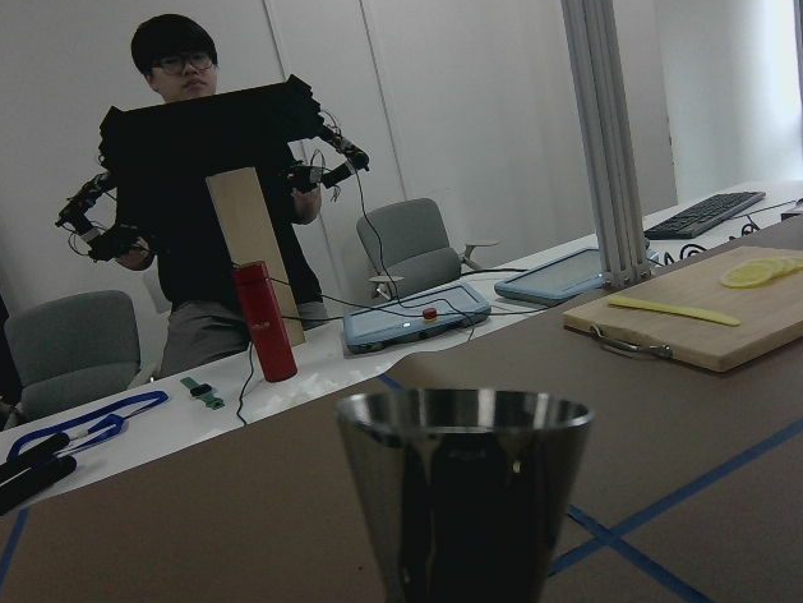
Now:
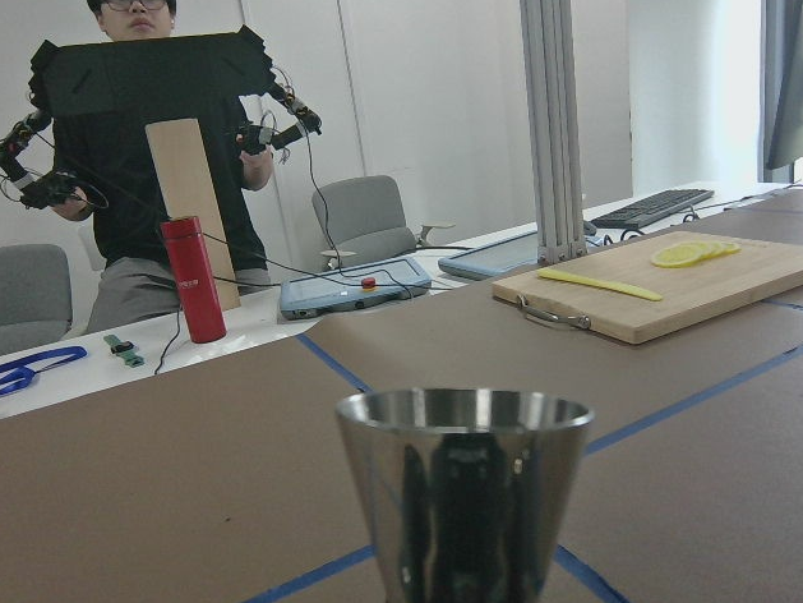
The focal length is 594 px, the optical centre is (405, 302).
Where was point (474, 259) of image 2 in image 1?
[530, 282]
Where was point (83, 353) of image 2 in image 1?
[165, 397]
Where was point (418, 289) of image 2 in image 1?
[478, 316]
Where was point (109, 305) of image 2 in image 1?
[180, 348]
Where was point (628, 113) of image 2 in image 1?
[667, 117]
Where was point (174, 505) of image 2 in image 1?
[303, 556]
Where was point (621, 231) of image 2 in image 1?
[678, 246]
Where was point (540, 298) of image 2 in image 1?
[615, 327]
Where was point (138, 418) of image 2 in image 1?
[246, 469]
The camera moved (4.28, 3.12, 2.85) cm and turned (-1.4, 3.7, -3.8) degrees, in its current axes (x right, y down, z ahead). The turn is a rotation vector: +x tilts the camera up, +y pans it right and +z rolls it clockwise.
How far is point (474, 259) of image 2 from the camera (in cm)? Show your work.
In image 1: (530, 282)
Lens distortion: small
With the camera's turn undone = (530, 282) rotated by (1.4, -3.7, 3.8) degrees = (492, 275)
Parallax in x = 492 - 474 = 18 px
Pixels from centre = 492 - 405 = 87 px
Depth = (focal length × move right - pixels from centre × move ahead) / parallax = (594 × 4.28 - 87 × 2.85) / 18 = (2542.32 - 247.95) / 18 = 2294.37 / 18 = 127.5 cm
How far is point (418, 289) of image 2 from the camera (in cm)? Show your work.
In image 1: (478, 316)
Lens distortion: small
With the camera's turn undone = (478, 316) rotated by (1.4, -3.7, 3.8) degrees = (439, 305)
Parallax in x = 439 - 418 = 21 px
Pixels from centre = 439 - 405 = 34 px
Depth = (focal length × move right - pixels from centre × move ahead) / parallax = (594 × 4.28 - 34 × 2.85) / 21 = (2542.32 - 96.9) / 21 = 2445.42 / 21 = 116.4 cm
